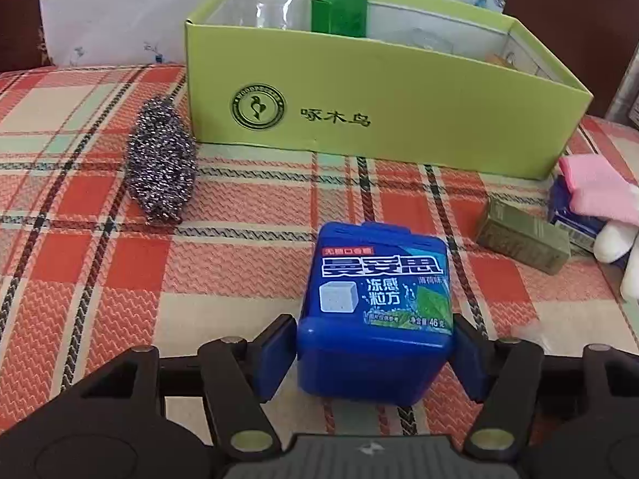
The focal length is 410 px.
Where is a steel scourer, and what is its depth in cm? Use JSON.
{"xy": [161, 167], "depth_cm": 19.6}
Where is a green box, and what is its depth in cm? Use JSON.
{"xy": [377, 109], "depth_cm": 25.6}
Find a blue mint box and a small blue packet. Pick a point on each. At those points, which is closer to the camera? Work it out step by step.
Blue mint box: pixel (377, 307), depth ≈ 13.2 cm
Small blue packet: pixel (569, 214), depth ≈ 26.7 cm
Compare the depths: 13.2 < 26.7
Closer: blue mint box
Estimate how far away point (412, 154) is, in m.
0.29
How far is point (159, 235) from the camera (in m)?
0.20
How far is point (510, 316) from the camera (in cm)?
21.4
